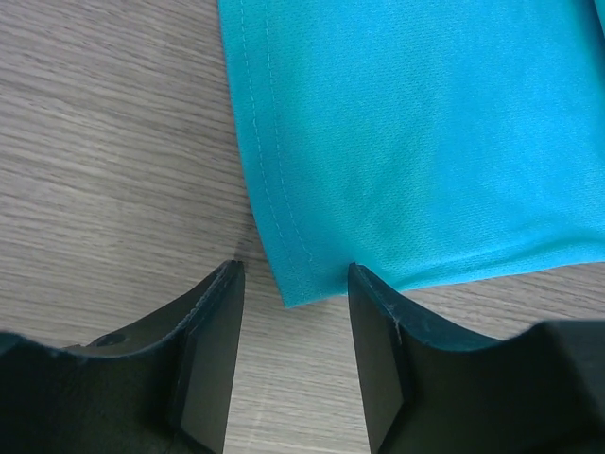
Q1. Would you say the spot at pixel (365, 218) is behind the spot at pixel (396, 395), depth-wise, from the camera's view?
A. Yes B. No
A1. A

Q2. Identify whichever of the spot at pixel (495, 194) and the spot at pixel (369, 434) lies farther from the camera.
A. the spot at pixel (495, 194) B. the spot at pixel (369, 434)
A2. A

Q3. What's nearer the camera in this picture, the spot at pixel (472, 257) or the spot at pixel (14, 362)?
A. the spot at pixel (472, 257) B. the spot at pixel (14, 362)
A3. B

Q4. Distance of the spot at pixel (265, 372) from camera < 30cm?
A. No B. Yes
A4. B

Q5. Distance from the spot at pixel (265, 372) to the spot at pixel (495, 194)?
A. 12.7cm B. 3.3cm C. 1.7cm D. 6.5cm
A5. A

